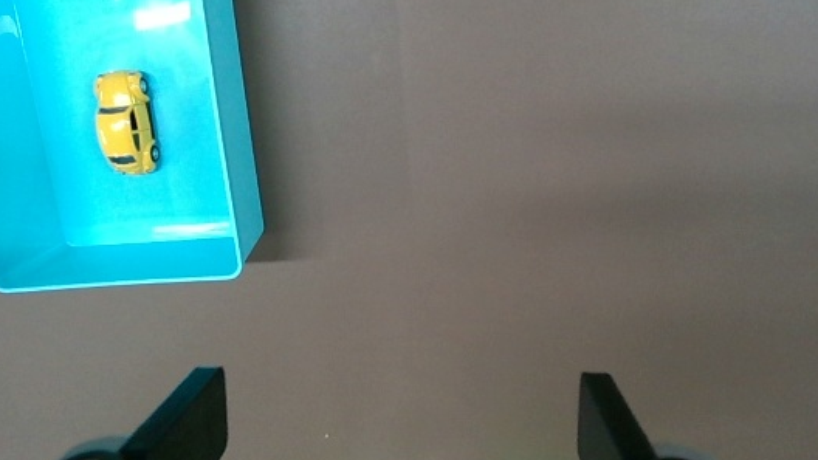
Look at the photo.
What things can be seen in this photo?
A yellow toy car, a blue plastic bin, a plain brown surface and two black gripper fingers are in view.
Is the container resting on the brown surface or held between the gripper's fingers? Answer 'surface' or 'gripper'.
Surface
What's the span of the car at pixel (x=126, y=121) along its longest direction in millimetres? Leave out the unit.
103
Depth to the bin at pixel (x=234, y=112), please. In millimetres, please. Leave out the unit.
572
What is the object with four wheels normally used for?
It is a toy that is normally used for play or display.
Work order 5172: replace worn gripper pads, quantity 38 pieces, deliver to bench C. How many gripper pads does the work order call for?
The work order calls for 38 pieces.
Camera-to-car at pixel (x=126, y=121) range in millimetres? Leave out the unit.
581
